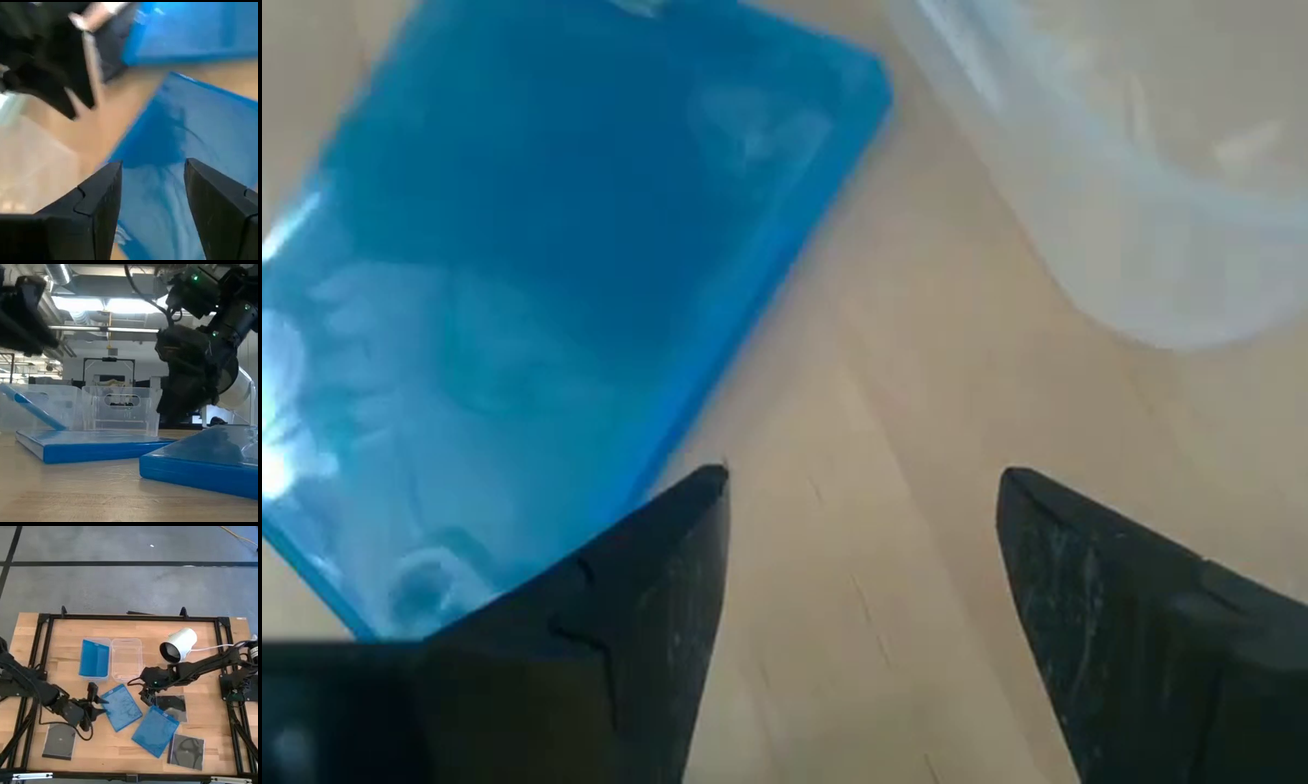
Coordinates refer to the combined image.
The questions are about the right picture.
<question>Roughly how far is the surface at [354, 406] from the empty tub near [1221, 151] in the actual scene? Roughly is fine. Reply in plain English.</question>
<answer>They're about 21 cm apart.</answer>
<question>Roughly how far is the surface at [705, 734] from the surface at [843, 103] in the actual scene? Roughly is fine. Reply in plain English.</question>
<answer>They're about 14 cm apart.</answer>
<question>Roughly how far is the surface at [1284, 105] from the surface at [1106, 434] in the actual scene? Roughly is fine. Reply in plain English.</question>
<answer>They're about 7 cm apart.</answer>
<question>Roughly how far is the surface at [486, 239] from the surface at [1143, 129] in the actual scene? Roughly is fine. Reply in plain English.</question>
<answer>They're about 15 cm apart.</answer>
